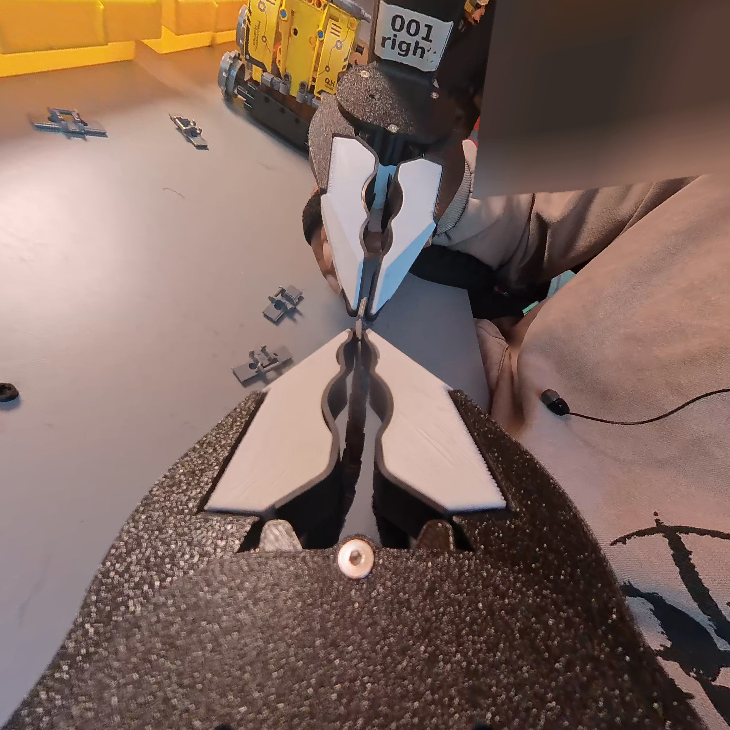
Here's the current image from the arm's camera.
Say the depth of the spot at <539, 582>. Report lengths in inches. Maybe 2.1in.
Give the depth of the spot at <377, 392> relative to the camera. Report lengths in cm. Looks like 10.5cm.
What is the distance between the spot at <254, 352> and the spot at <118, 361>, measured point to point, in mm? I'd say 66mm.
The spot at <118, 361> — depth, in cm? The depth is 15.5cm.
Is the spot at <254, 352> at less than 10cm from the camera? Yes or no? No.
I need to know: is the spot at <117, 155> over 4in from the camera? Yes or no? Yes.
